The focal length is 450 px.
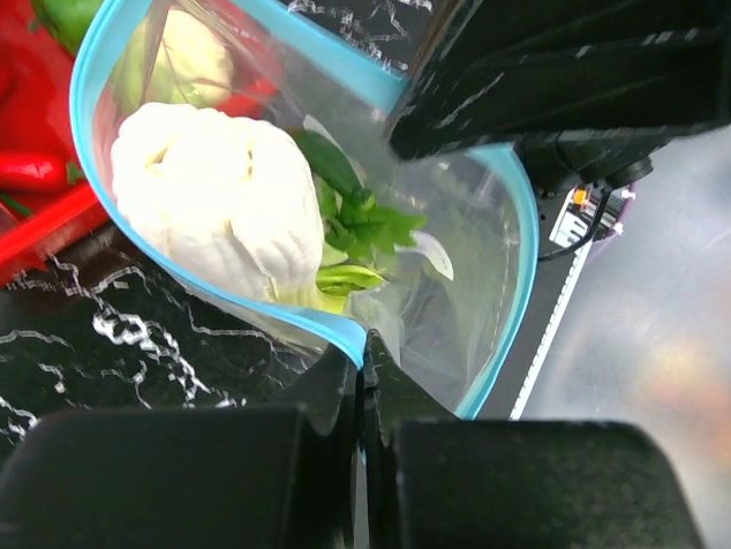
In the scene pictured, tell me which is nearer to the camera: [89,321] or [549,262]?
[89,321]

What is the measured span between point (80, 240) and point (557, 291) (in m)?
0.44

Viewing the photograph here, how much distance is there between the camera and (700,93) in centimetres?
9.4

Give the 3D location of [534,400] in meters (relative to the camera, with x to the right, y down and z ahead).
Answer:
(0.162, 0.121, 0.427)

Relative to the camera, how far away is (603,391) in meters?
0.44

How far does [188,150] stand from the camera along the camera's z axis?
110 mm

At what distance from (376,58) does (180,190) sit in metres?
0.39

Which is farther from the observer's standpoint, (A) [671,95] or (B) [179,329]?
(B) [179,329]

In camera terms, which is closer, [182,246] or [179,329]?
[182,246]

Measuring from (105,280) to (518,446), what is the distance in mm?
406

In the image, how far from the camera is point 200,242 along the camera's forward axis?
112 mm

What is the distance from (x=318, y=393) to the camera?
81 mm

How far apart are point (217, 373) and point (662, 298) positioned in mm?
453

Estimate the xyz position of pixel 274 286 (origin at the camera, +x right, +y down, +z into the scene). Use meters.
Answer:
(-0.026, 0.003, 0.129)

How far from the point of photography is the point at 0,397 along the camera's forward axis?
13.51 inches

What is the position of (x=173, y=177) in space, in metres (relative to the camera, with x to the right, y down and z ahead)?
(-0.047, -0.024, 0.109)

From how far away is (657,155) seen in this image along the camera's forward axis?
0.49 meters

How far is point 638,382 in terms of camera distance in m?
0.45

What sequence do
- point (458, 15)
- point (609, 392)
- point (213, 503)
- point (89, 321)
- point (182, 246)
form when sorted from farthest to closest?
point (609, 392) → point (89, 321) → point (182, 246) → point (458, 15) → point (213, 503)

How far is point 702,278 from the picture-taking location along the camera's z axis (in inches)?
19.08

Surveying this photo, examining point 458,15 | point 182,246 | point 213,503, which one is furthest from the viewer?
point 182,246

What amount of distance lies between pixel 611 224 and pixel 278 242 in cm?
45.1

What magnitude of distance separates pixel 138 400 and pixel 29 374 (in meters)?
0.08
